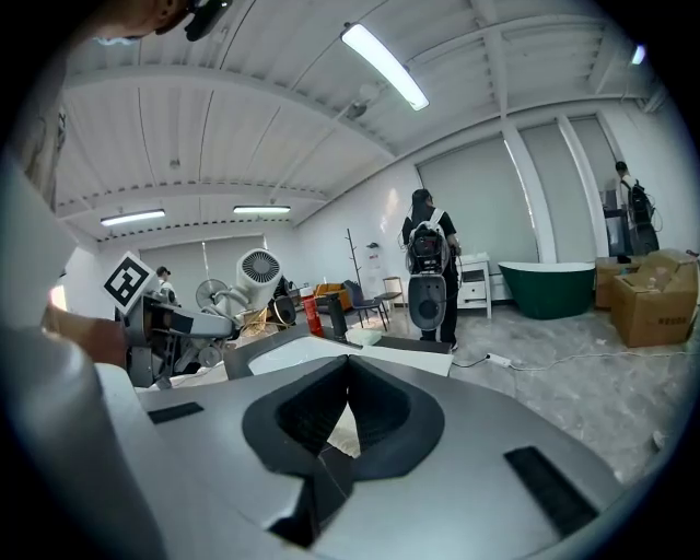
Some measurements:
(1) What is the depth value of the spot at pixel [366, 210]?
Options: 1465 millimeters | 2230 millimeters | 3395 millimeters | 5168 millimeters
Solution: 3395 millimeters
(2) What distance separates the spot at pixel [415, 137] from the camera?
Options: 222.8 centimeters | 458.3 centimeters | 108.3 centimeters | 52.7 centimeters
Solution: 222.8 centimeters
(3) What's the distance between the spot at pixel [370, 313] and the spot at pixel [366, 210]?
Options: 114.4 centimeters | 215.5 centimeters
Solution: 215.5 centimeters
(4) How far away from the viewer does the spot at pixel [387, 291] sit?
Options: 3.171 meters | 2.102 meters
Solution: 3.171 meters
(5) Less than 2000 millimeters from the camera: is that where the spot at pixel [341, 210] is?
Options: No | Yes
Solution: No
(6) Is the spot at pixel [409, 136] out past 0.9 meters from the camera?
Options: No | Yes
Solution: Yes
